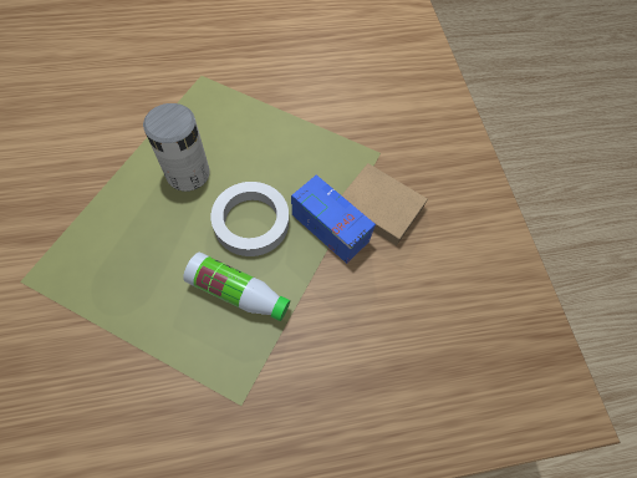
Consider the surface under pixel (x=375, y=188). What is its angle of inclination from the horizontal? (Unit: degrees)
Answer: 0
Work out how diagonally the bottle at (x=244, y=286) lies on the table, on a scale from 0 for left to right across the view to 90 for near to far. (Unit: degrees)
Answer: 25
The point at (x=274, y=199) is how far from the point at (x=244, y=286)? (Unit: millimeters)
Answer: 146
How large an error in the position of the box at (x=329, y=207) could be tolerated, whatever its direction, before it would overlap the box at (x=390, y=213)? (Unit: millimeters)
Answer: 7
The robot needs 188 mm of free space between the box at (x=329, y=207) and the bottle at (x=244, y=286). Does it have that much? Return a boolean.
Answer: false
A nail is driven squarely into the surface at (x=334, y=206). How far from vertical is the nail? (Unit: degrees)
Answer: 0
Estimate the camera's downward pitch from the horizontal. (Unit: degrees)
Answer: 64
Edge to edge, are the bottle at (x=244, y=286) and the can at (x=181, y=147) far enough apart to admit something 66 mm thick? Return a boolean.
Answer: true
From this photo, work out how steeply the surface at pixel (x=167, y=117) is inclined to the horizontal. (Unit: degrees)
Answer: 0
